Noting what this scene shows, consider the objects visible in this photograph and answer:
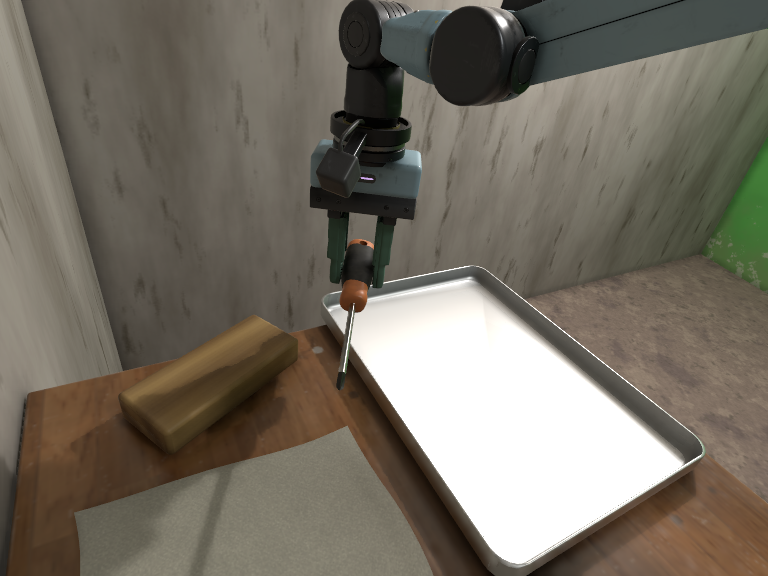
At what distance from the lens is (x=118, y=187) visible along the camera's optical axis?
3.746ft

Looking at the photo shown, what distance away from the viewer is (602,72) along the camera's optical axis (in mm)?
1722

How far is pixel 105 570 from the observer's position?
30.8cm

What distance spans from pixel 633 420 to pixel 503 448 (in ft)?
0.521

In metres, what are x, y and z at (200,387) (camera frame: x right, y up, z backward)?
(-0.166, -0.090, -0.411)

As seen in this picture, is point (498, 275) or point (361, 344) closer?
point (361, 344)

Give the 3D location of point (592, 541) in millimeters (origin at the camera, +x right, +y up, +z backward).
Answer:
(168, -204, -365)

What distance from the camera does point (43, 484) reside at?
1.158 ft

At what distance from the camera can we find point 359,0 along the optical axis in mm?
326

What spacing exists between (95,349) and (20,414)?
1.956 ft

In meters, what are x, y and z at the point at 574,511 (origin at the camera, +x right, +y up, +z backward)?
(0.161, -0.189, -0.382)

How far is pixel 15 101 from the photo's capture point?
0.645 m

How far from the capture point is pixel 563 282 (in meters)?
2.391

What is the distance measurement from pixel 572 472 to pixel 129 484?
0.379 meters

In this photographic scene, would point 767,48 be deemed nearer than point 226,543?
No

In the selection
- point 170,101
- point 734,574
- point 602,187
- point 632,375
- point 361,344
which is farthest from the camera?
point 602,187

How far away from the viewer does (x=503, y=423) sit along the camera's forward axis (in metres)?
0.454

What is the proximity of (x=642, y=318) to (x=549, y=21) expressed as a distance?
235.3 cm

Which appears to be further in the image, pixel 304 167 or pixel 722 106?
pixel 722 106

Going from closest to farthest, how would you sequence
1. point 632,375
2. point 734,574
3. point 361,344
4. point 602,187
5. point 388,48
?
point 388,48, point 734,574, point 361,344, point 632,375, point 602,187

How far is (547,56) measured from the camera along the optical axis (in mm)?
280

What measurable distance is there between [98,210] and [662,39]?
1261mm

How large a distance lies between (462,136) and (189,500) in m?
1.460
